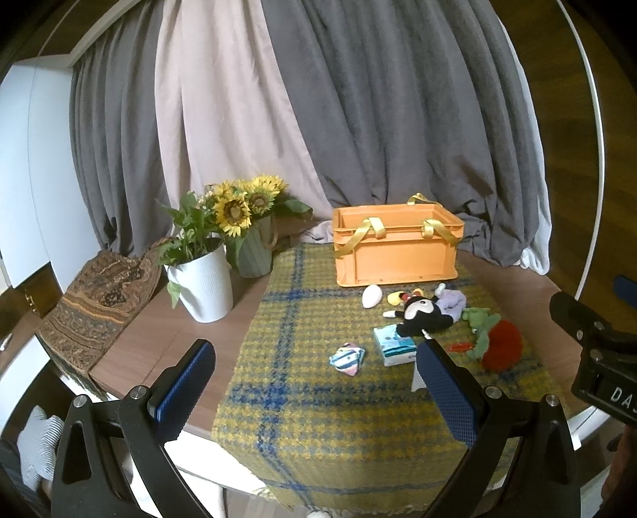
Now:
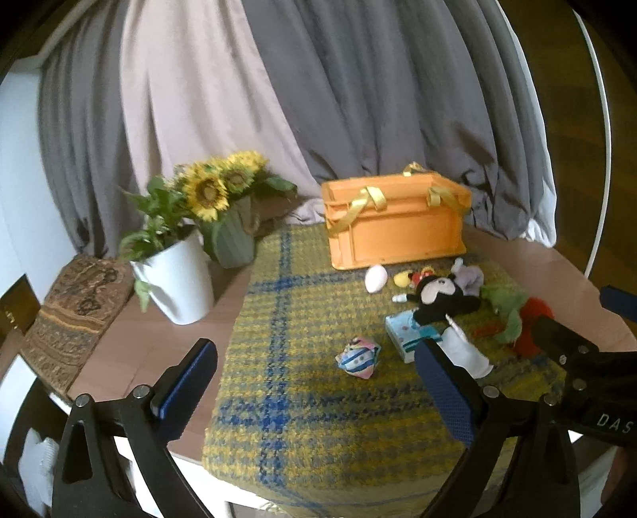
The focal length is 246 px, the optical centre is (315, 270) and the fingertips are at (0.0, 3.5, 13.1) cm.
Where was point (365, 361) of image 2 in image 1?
[351, 360]
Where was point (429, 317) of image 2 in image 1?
[409, 331]
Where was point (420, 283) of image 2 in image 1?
[407, 302]
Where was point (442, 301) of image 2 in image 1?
[421, 318]
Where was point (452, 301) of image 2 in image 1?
[429, 319]
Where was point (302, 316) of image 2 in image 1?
[307, 323]
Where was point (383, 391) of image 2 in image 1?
[364, 386]
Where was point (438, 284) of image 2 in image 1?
[420, 304]
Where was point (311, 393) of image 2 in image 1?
[306, 383]
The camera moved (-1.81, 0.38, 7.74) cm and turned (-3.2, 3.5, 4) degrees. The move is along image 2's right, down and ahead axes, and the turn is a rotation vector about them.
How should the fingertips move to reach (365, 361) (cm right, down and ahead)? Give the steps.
In image 1: (351, 360)
Lens distortion: small
Without the rotation = (351, 360) rotated by (3.2, -3.5, -4) degrees = (341, 342)
Shift in x = 341 - 365 = -24 px
Pixels from centre = 341 - 315 = 26 px
Depth = (focal length * move right - pixels from centre * move ahead) / shift = (246 * (-1.81) - 26 * 7.74) / (-24) = (-445.26 - 201.24) / (-24) = -646.5 / (-24) = 26.9 cm
Right of the camera ≈ 5.8 cm
Down from the camera ≈ 10.6 cm
From the fingertips = (right, down, depth) - fingertips = (5.8, 10.6, 26.9) - (0.0, 3.5, 13.1) = (5.8, 7.1, 13.8) cm
Between the fingers? no
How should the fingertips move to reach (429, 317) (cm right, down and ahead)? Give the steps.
In image 1: (409, 331)
Lens distortion: too large to triangulate
Depth by eye ≈ 27.8 cm
Right of the camera ≈ 14.1 cm
Down from the camera ≈ 5.8 cm
From the fingertips = (right, down, depth) - fingertips = (14.1, 5.8, 27.8) - (0.0, 3.5, 13.1) = (14.1, 2.3, 14.7) cm
Between the fingers? no
